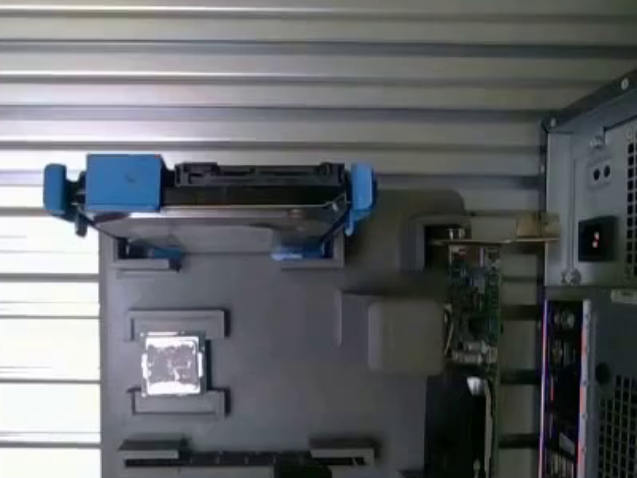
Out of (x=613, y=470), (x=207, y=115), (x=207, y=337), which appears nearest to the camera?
(x=613, y=470)

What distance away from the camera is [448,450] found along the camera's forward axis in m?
0.320

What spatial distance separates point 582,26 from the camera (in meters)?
0.406

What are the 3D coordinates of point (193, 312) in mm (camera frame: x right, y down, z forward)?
(-72, 42, 354)

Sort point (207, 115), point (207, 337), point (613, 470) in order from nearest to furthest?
point (613, 470)
point (207, 337)
point (207, 115)

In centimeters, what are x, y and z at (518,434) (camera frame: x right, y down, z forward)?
(12.2, 12.0, 38.7)

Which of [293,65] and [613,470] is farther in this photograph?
[293,65]

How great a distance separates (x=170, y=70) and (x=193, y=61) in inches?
0.57

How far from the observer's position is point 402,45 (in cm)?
39.6

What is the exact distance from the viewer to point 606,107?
1.107 feet

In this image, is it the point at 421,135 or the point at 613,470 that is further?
the point at 421,135

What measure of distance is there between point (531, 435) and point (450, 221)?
0.150 meters

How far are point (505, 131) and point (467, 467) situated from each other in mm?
203

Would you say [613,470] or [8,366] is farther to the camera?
[8,366]

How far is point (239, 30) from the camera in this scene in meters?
0.385

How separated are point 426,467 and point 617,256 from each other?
15.0 centimetres

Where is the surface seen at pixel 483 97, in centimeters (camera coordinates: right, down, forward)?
(9.8, -8.4, 39.7)

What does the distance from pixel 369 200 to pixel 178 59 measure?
0.706 ft

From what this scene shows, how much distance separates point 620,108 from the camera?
0.332m

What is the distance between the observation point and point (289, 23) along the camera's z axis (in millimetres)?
389

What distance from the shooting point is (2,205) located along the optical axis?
36.3cm

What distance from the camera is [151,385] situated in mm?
347

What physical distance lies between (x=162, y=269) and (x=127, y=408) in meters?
0.087
